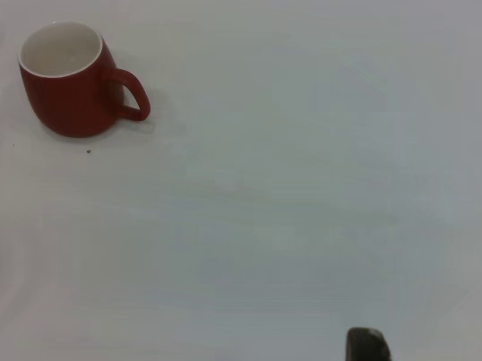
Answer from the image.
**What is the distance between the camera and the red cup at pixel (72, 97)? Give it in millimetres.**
526 mm

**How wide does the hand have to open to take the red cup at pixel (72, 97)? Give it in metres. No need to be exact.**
0.09 m

